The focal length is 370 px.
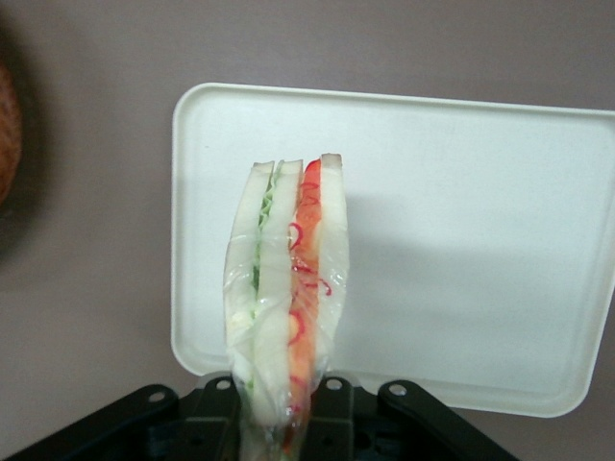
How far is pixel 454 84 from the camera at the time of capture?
0.300m

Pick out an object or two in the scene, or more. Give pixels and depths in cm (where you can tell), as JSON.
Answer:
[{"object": "tray", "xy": [479, 241], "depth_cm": 31.9}, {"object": "clear-wrapped sandwich", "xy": [288, 288]}]

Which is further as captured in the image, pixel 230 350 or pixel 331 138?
pixel 331 138

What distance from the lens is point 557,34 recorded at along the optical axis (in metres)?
0.286

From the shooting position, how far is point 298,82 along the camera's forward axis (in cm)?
31.1

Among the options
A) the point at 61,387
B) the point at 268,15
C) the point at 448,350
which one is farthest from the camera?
the point at 61,387

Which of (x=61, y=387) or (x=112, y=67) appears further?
(x=61, y=387)

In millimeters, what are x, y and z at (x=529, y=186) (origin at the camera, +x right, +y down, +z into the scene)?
(182, -40, 307)

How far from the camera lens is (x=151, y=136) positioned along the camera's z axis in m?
0.330

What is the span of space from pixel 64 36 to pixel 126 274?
214 mm

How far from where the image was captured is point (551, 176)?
0.997ft

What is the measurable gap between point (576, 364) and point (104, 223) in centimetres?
44.9

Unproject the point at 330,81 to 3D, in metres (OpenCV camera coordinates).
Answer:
(0.017, -0.128, 0.308)

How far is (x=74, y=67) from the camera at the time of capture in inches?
12.73

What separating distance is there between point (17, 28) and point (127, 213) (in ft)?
0.589

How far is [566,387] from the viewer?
13.23 inches

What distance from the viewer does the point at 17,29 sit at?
0.321m

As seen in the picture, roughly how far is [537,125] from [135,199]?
0.350 metres
